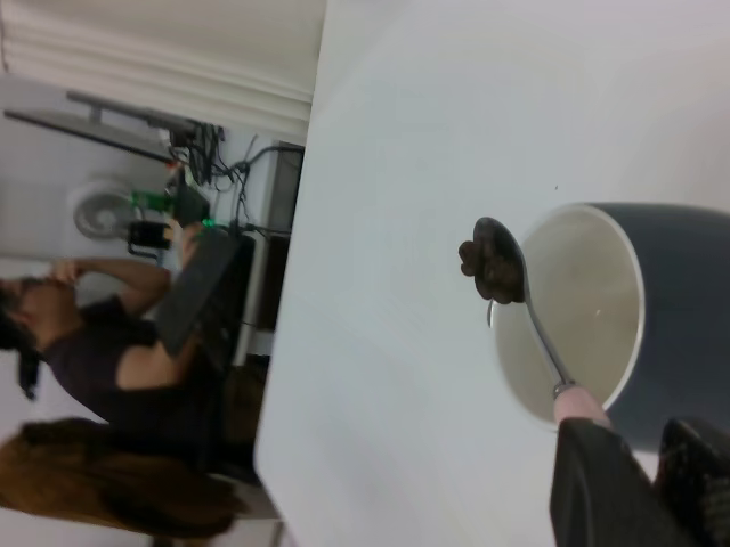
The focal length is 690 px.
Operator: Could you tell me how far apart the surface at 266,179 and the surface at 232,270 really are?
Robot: approximately 0.18 meters
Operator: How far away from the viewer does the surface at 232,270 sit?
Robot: approximately 1.26 meters
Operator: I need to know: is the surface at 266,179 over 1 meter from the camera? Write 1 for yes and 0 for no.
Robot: 1
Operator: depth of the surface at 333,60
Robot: approximately 0.76 meters
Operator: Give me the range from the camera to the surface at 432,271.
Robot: approximately 0.51 meters
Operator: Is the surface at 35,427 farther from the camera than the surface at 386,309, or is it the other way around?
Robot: the surface at 35,427
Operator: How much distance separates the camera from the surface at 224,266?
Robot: approximately 1.27 meters
